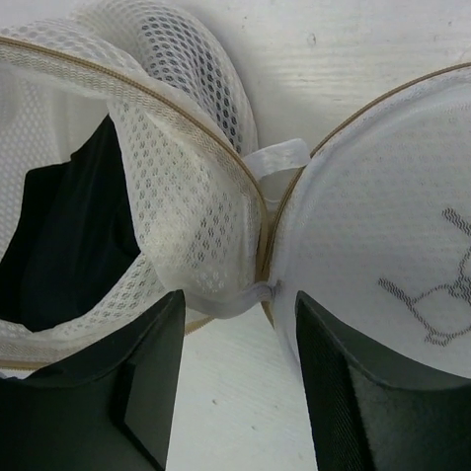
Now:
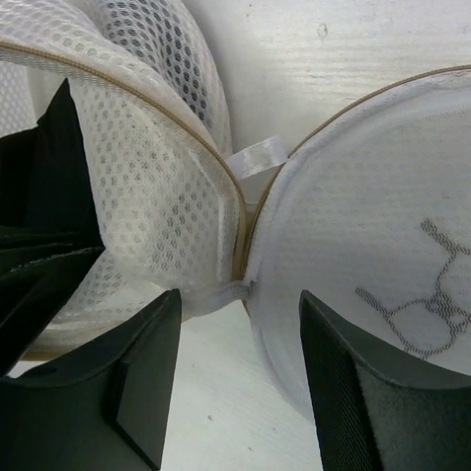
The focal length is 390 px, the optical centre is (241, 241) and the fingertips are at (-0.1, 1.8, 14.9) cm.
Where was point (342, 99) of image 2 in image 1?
[331, 100]
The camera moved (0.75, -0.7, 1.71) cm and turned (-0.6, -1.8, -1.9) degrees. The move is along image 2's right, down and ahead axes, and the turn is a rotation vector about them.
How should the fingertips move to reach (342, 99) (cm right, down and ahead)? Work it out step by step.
In image 1: (331, 100)
Lens distortion: small
With the camera's turn undone = (331, 100) rotated by (0.6, 1.8, 1.9) degrees = (349, 98)
Disparity in x = 349 - 342 = 7 px, too small to triangulate
Estimated depth ≈ 15.2 cm
Right of the camera = (x - centre x) · depth / focal length = (342 - 241) · 15.2 / 390 = 3.9 cm
Down from the camera = (y - centre y) · depth / focal length = (99 - 241) · 15.2 / 390 = -5.5 cm
From the fingertips = (right, down, depth) - fingertips = (3.9, -5.5, 15.2) - (-0.1, 1.8, 14.9) = (4.0, -7.3, 0.3) cm
Between the fingers? no
